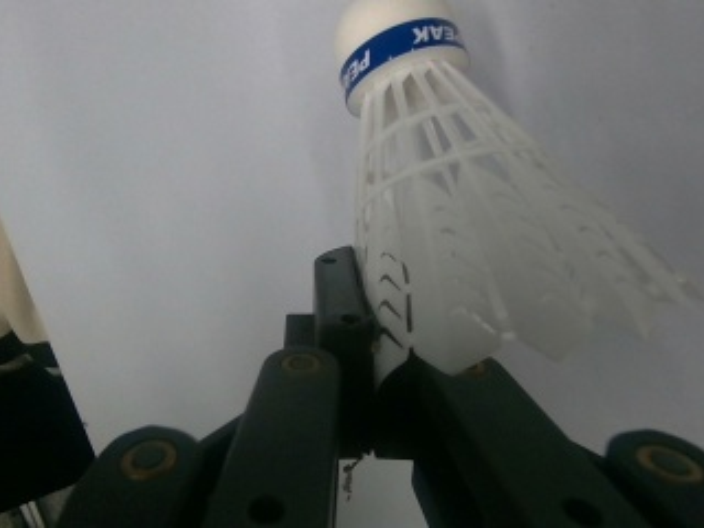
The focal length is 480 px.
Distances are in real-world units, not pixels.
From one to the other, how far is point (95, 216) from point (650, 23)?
0.18 m

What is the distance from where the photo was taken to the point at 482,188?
68mm

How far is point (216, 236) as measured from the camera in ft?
0.52

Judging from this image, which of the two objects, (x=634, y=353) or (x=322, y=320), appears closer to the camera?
(x=322, y=320)

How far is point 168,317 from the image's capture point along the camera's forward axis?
16.8cm

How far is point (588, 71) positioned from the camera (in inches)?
5.28

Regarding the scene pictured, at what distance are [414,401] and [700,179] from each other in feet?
0.37

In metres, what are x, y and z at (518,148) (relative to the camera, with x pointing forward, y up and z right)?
(0.070, 0.016, 0.023)

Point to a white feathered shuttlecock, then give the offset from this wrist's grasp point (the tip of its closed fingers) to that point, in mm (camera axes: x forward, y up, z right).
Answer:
[456,221], offset (-45, 12, 16)

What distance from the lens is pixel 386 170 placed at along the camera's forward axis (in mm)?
74

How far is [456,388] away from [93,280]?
0.487 feet

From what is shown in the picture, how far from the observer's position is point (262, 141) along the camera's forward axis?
149mm

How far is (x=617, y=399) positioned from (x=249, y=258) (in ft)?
0.41

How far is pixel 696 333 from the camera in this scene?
5.78 inches

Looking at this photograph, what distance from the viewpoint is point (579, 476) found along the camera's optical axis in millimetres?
53

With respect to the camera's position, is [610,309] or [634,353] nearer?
[610,309]

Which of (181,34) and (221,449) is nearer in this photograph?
(221,449)

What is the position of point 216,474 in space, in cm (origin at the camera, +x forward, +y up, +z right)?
(6.0, -2.7, -1.7)
